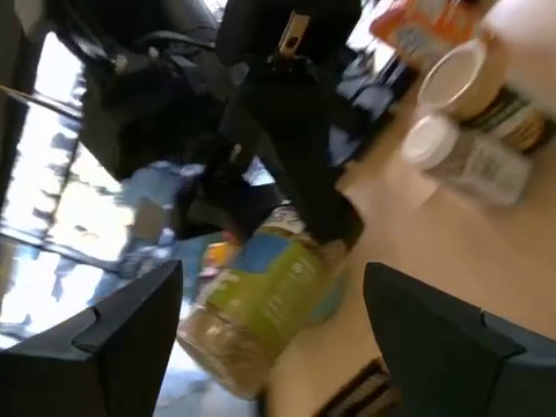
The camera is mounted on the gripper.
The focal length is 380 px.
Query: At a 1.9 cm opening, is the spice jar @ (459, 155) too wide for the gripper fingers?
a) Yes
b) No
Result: a
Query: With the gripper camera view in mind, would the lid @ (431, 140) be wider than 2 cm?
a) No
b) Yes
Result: b
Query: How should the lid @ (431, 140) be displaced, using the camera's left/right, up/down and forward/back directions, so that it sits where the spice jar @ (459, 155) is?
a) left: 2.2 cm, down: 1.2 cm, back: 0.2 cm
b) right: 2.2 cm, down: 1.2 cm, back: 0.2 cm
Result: b
